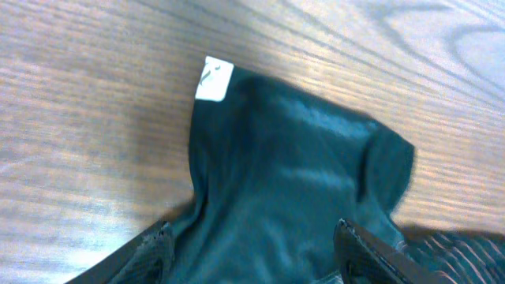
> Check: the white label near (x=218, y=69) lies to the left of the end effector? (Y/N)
Y
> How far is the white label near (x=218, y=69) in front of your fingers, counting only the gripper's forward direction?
roughly 4 inches
